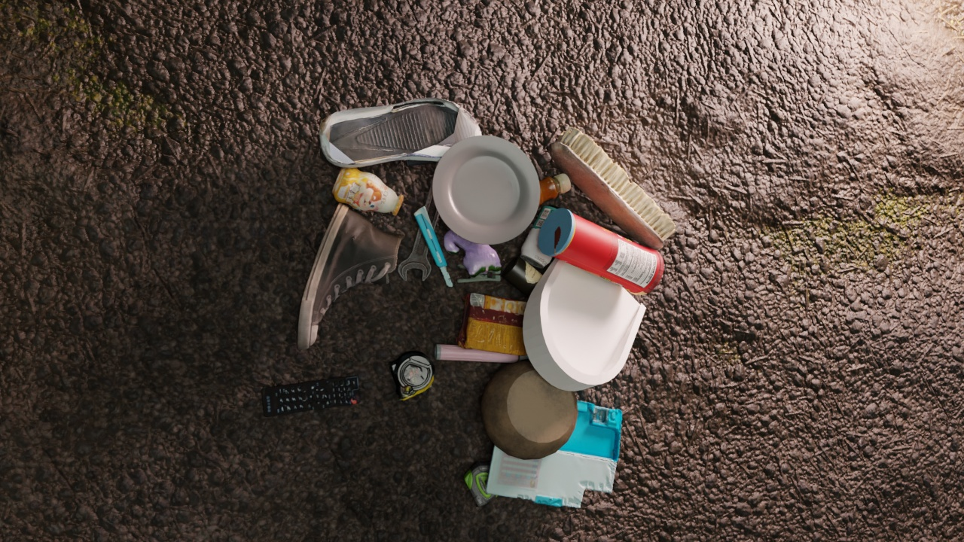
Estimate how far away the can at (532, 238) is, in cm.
118.1
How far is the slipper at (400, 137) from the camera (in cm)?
111.7
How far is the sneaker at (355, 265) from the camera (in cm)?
108.3
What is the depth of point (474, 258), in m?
1.13
